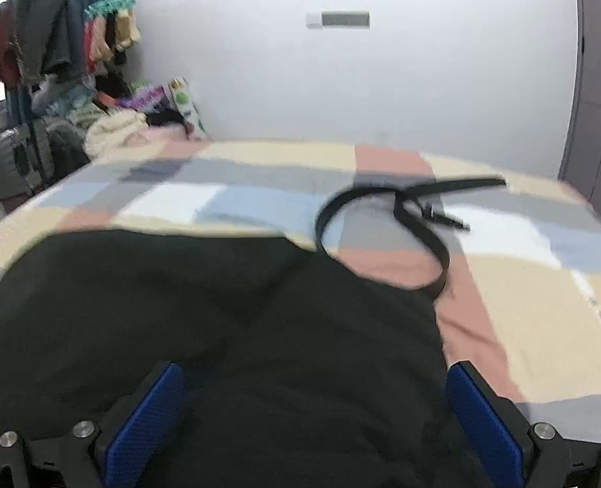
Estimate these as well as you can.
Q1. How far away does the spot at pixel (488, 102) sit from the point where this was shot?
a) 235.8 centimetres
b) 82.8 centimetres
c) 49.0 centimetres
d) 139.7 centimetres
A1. d

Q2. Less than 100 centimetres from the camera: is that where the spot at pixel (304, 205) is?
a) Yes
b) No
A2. a

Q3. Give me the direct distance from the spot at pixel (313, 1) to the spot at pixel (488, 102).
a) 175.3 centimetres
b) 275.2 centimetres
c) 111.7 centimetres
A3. c

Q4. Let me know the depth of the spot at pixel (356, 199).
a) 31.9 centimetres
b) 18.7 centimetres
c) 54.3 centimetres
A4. c

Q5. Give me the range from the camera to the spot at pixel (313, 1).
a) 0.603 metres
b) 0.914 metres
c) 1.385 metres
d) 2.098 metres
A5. c

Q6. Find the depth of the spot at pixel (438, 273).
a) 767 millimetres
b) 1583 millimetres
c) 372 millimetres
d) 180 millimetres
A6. c

